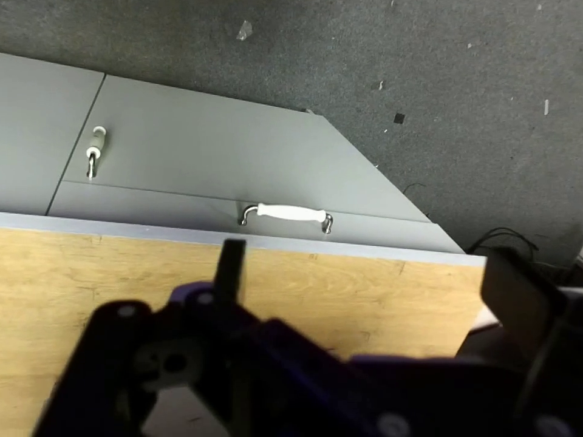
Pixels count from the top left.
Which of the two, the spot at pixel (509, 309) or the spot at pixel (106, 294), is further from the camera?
The spot at pixel (106, 294)

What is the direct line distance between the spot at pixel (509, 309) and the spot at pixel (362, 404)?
9.2 cm

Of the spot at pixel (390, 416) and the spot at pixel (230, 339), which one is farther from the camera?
The spot at pixel (230, 339)

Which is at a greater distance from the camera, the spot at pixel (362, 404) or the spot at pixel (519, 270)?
The spot at pixel (519, 270)

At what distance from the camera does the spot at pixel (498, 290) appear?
15.4 cm

